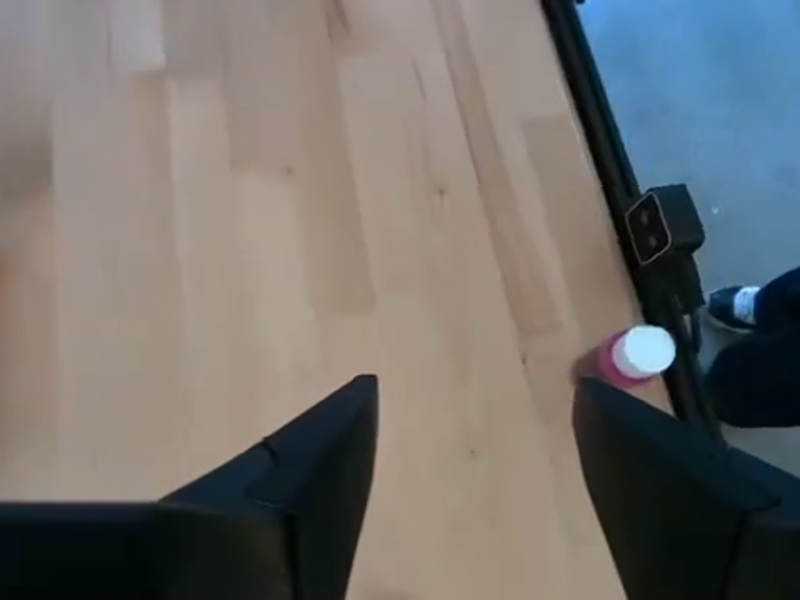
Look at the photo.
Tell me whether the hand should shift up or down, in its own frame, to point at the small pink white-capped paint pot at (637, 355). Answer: down
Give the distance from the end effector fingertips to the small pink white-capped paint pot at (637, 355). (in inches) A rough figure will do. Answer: 8
